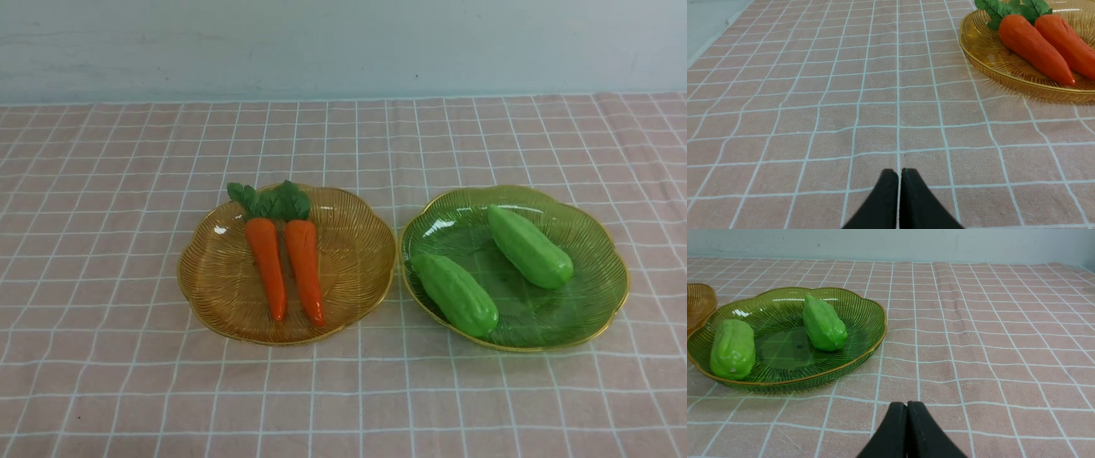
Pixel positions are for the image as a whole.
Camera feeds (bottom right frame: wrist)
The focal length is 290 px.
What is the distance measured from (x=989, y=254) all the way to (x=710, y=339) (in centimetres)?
63.7

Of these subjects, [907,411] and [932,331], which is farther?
[932,331]

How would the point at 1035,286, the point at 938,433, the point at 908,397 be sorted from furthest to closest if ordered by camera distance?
the point at 1035,286 → the point at 908,397 → the point at 938,433

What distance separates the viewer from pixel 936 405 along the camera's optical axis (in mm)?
328

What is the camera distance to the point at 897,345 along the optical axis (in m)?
0.428

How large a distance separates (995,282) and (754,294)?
1.643 feet

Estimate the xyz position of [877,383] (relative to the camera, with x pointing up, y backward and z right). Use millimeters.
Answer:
(-43, -357, -24)

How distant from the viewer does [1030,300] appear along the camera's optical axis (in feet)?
1.862

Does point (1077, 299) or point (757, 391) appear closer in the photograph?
point (757, 391)

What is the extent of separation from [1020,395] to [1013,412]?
0.033 metres

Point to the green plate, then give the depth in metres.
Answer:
(865, 311), 0.453 metres

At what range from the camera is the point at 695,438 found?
28.3cm

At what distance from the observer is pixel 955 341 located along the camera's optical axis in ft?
1.442

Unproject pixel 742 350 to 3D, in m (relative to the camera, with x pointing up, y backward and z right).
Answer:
(-0.002, -0.336, -0.179)

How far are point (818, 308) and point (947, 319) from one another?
0.216m

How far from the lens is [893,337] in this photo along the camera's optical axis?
1.460 feet

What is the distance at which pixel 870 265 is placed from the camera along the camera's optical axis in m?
0.710

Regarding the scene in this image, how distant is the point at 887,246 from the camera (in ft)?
2.374
